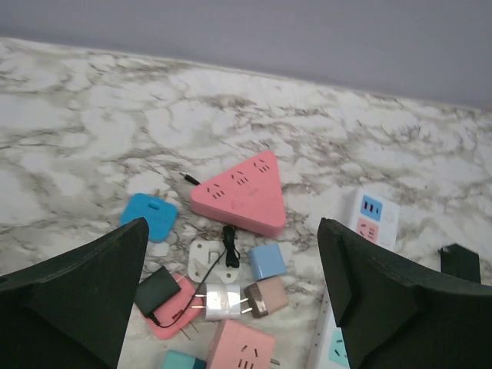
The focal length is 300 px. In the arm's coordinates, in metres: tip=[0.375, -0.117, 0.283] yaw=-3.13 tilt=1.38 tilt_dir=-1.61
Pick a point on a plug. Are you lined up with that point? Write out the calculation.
Plug: pixel (265, 295)
Going straight down, the gripper lands at: (195, 300)
Error right in the image ≈ 0.086 m
Error up in the image ≈ 0.008 m
Image right, in the arm's axes = (cos(yaw), sin(yaw)) = (cos(-3.13), sin(-3.13)) = (-1.000, -0.012)
Image up, in the arm's axes = (-sin(yaw), cos(yaw)) = (0.012, -1.000)
Move = error right · image right + error up · image up = 0.086 · (-1.000, -0.012) + 0.008 · (0.012, -1.000) = (-0.086, -0.009) m
New position = tip + move = (0.375, -0.117) + (-0.086, -0.009) = (0.289, -0.126) m
Distance to move = √((-0.086)² + (-0.009)²) = 0.086 m
Lined up (within 0.02 m)? 0.086 ≥ 0.02, so no
